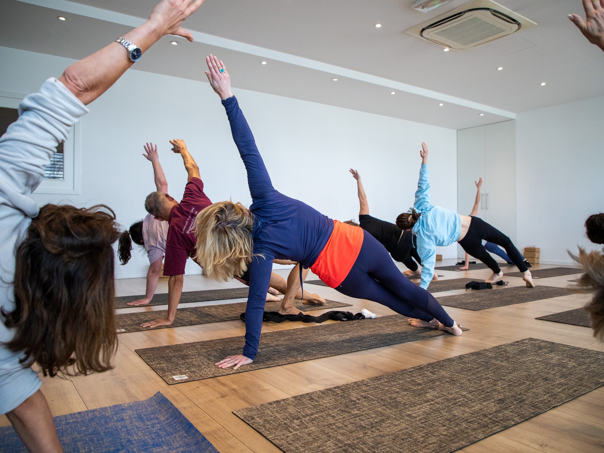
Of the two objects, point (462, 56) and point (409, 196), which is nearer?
point (462, 56)

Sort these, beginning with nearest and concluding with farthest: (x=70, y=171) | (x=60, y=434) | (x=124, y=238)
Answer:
(x=60, y=434) → (x=124, y=238) → (x=70, y=171)

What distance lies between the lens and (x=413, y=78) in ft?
21.9

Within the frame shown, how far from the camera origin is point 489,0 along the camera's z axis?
431 centimetres

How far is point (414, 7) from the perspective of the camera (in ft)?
14.4

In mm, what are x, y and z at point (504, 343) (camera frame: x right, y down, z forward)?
(1162, 673, 2442)

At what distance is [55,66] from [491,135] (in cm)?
803

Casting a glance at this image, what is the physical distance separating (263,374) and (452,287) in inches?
134

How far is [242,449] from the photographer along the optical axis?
128 centimetres

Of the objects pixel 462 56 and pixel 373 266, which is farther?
pixel 462 56

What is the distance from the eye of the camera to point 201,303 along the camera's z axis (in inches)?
157

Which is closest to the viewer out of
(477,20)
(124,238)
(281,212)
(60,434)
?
(60,434)

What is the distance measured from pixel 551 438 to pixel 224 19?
15.6ft

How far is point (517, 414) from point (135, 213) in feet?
18.0

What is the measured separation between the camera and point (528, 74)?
6.41 metres

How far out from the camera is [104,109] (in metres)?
5.78

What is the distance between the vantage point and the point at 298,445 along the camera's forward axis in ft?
4.21

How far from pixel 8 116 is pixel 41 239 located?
17.9ft

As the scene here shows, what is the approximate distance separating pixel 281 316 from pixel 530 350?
162cm

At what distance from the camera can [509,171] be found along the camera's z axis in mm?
8813

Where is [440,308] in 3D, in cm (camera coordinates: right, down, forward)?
(83, 49, 254)

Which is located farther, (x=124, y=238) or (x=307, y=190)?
(x=307, y=190)

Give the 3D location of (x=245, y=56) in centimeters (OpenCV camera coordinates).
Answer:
(-72, -216, 550)
